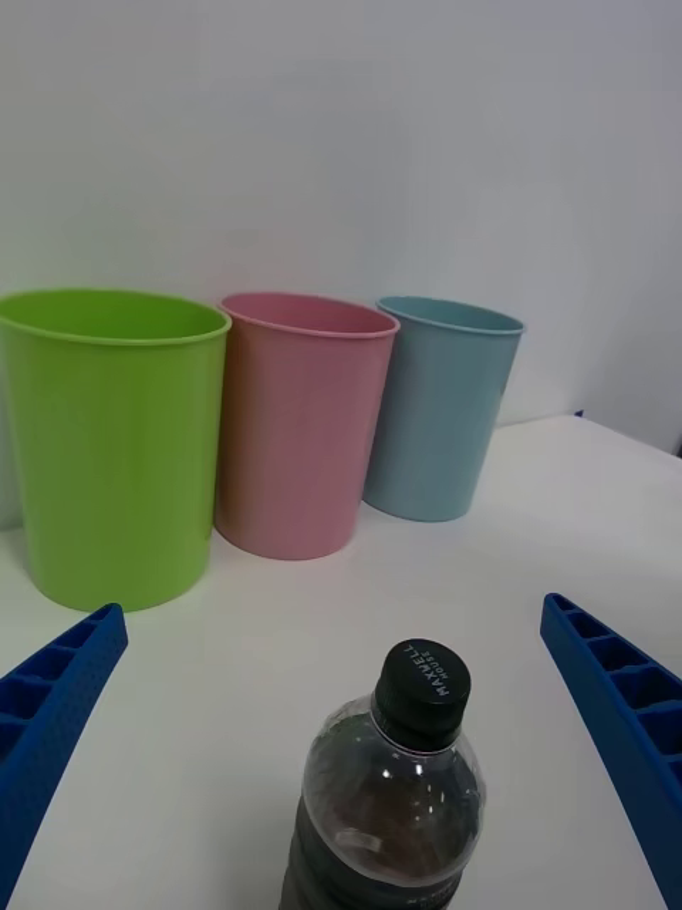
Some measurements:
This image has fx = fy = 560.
<question>hey which is further back, the pink bin located at 301,403 or the lime green bin located at 114,428</question>
<answer>The pink bin.</answer>
<question>For a 2.1 inches opening, is the black cap narrow enough? True or false?</question>
<answer>True.</answer>
<question>Camera distance of the black cap (inches)?</question>
<answer>6.9 inches.</answer>
<question>Depth of the light blue bin located at 446,380 from the viewer (inches)?</question>
<answer>22.1 inches.</answer>
